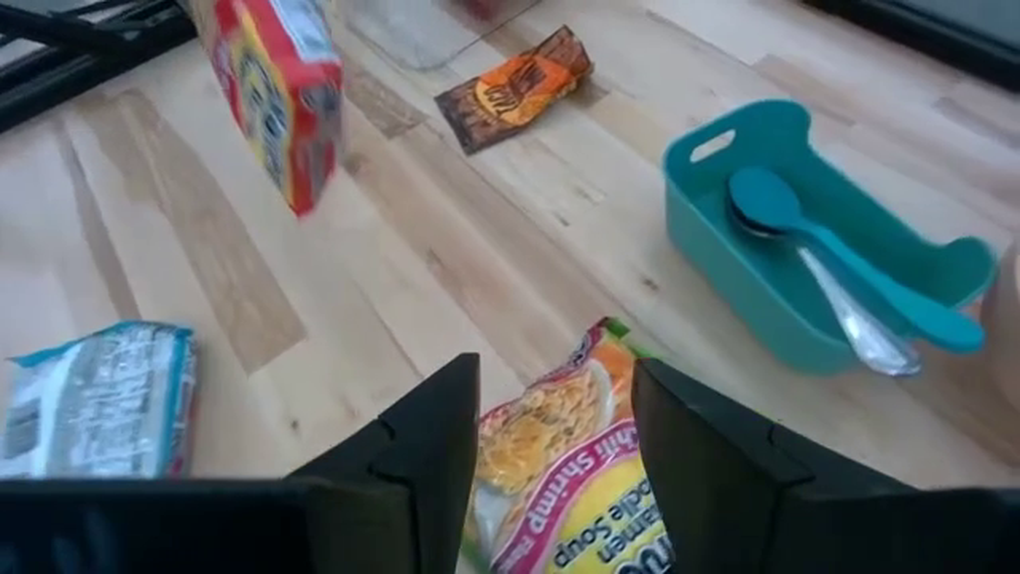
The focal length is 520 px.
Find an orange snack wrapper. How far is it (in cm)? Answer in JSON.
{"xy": [498, 102], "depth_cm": 42.4}
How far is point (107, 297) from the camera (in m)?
0.38
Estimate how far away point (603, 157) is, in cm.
38.7
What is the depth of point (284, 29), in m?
0.19
